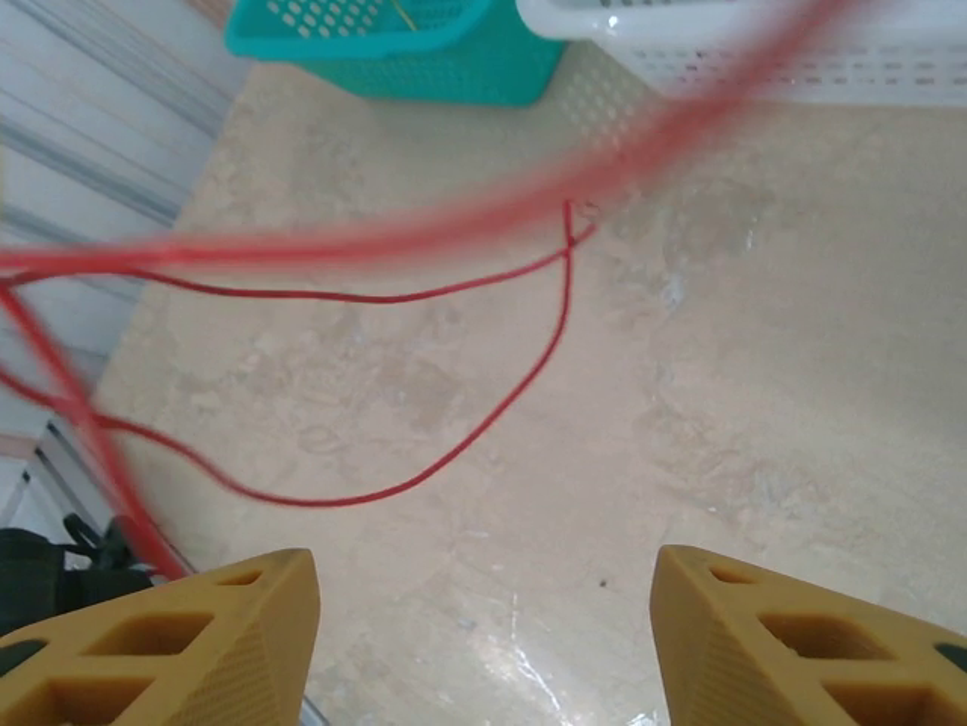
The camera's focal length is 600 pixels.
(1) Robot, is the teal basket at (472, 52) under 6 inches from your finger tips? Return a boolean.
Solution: false
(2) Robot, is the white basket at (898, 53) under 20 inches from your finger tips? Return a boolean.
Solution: true
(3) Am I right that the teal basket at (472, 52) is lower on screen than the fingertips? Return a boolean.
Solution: false
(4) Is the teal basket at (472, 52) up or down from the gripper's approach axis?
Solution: up
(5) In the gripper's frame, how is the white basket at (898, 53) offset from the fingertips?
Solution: right 6.1 inches, then up 3.0 inches, then forward 7.3 inches
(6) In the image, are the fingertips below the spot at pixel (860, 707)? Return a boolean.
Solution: false
